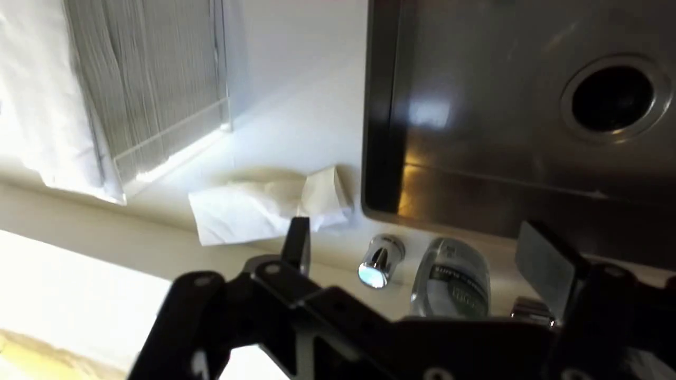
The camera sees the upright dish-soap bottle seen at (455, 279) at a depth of 0.392 m.
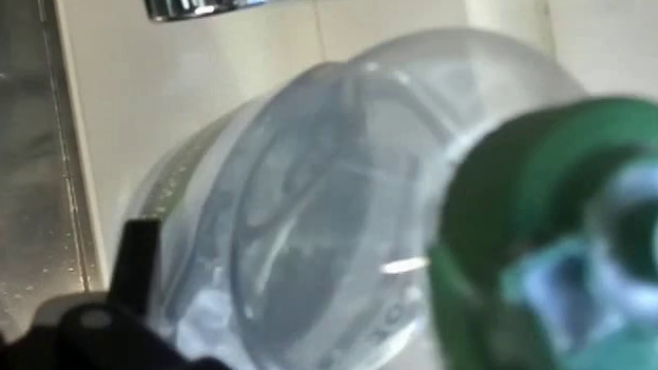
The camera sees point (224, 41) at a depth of 0.292 m.
